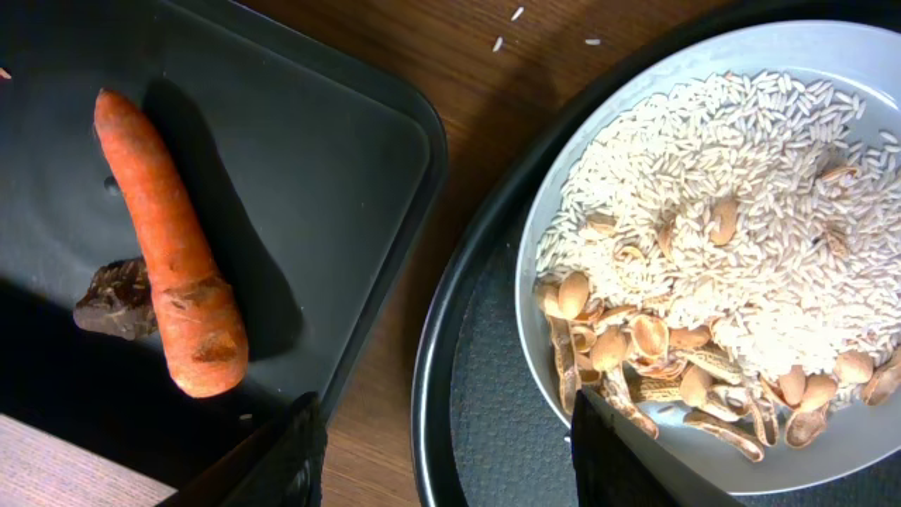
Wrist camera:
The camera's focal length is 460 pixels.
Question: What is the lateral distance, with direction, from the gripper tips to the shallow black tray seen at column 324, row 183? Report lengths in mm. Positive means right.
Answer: -54

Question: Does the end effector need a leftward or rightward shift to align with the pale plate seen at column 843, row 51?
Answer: right

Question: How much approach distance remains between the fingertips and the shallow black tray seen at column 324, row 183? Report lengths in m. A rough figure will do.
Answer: 0.12

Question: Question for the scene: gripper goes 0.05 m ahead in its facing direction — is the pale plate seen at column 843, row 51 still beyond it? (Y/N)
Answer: Y

